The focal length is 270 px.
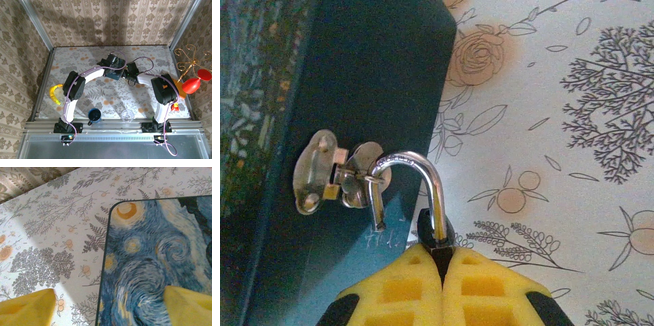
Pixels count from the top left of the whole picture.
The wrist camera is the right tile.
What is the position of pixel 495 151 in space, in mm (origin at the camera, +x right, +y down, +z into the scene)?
(25, -5, 115)

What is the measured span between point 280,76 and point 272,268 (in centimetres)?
4.6

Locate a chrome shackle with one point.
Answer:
[424,171]

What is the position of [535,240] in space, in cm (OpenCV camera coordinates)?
(3.8, 3.1, 10.5)

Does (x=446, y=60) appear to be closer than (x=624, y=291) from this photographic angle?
No

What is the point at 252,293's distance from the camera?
0.205ft

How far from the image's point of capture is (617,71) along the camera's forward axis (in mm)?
99

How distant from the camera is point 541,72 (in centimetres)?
11.0

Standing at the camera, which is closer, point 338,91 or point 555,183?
point 338,91

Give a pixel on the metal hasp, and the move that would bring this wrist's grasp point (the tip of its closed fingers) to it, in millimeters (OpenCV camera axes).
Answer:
[332, 173], offset (-31, -33, -19)

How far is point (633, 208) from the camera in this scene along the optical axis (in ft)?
0.30

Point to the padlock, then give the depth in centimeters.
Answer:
(435,233), 8.7 centimeters

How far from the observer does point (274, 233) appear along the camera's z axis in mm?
62

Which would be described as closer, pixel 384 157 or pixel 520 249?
pixel 384 157

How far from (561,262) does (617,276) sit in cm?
1.8

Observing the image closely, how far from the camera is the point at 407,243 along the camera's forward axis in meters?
0.13

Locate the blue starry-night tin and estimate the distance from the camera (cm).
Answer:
(356, 81), 7.4 cm

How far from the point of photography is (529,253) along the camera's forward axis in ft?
0.34

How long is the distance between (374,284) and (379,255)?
4.2cm

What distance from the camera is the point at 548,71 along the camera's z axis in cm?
10.9

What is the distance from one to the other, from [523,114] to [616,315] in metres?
0.08
